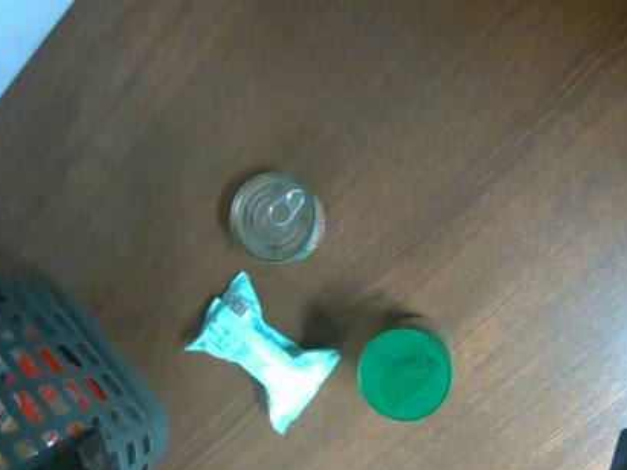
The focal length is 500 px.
If you're looking at the packet at (240, 341) in the image and want to look at the green cap at (406, 359) next, which way do you shift your gaze, left or right?
right

Which direction word would mislead someone about where the packet at (240, 341) is relative to the green cap at (406, 359), left or right?
right

